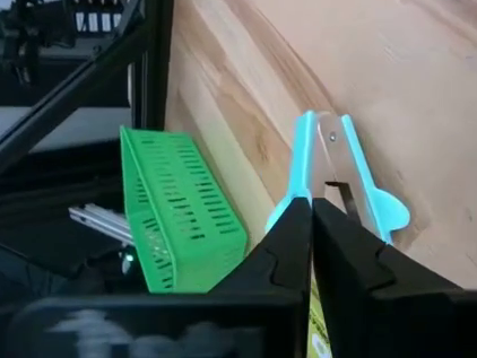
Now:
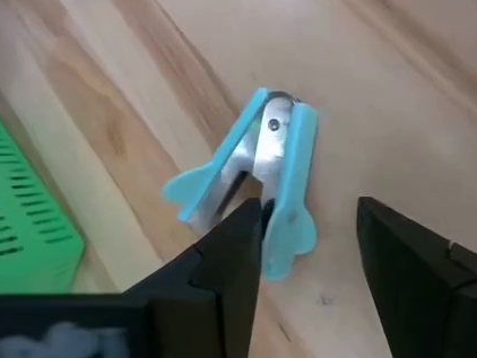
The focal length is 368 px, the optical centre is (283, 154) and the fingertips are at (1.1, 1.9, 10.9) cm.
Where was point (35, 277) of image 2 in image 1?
[213, 259]
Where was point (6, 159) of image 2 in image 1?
[196, 170]
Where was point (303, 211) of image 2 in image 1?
[382, 193]
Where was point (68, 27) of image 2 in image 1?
[226, 64]
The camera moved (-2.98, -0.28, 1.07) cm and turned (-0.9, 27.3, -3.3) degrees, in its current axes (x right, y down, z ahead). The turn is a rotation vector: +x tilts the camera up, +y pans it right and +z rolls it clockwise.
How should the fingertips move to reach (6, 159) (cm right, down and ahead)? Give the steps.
Same point in image 1: (196, 170)
Lens distortion: small, but the point shifts too little to triangulate reliably
Estimated depth: about 21.5 cm
Right of the camera: about -16.4 cm
Down from the camera: about 0.3 cm
Offset = (right, down, depth) - fingertips = (-16.4, 0.3, 21.5) - (1.1, 1.9, 10.9) = (-17.5, -1.6, 10.6) cm
Is that point where the fingertips would close? no
